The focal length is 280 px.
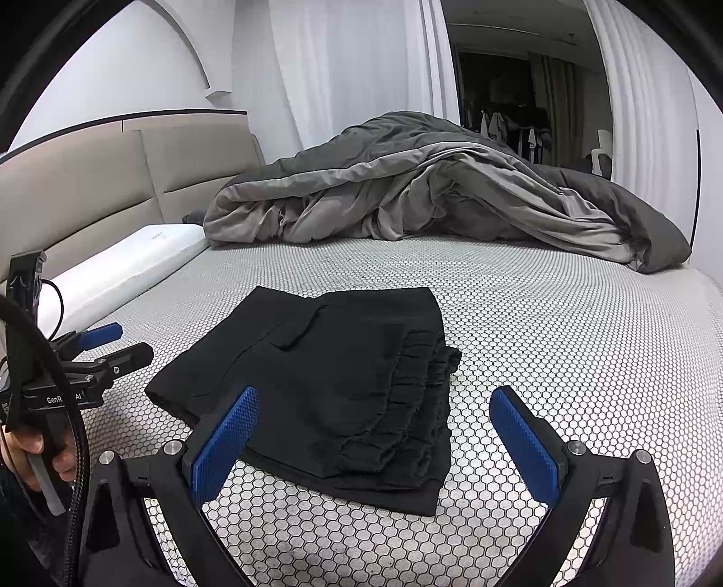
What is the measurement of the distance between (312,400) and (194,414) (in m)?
0.118

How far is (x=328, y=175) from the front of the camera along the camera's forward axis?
596mm

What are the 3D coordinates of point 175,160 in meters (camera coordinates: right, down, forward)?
(-1.041, -0.799, 1.098)

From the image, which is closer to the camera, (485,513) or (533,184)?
(485,513)

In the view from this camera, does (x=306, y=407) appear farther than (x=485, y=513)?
Yes

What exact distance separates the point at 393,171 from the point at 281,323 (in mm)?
441

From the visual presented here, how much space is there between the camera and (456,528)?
0.130 metres

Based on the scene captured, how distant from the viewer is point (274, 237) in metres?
0.755

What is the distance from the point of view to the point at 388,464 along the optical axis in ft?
0.533

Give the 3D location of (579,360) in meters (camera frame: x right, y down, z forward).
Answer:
(0.253, 0.062, 0.253)

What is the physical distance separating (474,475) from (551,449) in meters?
0.131

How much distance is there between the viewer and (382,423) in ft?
0.630

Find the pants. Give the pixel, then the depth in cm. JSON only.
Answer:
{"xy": [326, 384], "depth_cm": 24.5}

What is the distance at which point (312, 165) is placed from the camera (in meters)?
0.608

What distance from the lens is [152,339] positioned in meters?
0.356

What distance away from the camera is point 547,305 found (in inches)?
14.37

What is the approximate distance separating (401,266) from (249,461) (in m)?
0.426
